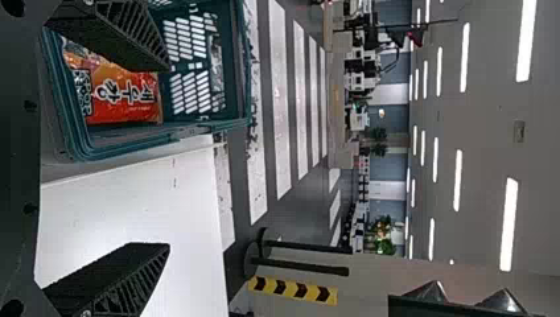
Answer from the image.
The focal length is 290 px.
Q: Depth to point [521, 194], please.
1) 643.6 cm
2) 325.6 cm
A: 2) 325.6 cm
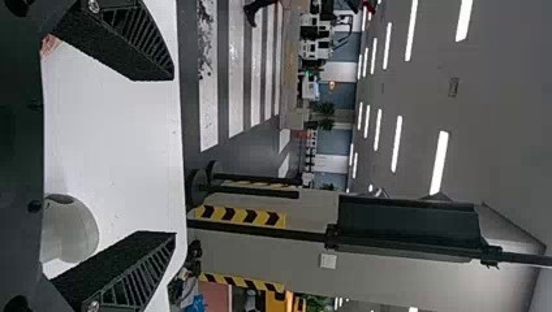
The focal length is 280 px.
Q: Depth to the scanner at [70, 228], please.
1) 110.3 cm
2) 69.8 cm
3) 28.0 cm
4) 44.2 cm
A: 3) 28.0 cm
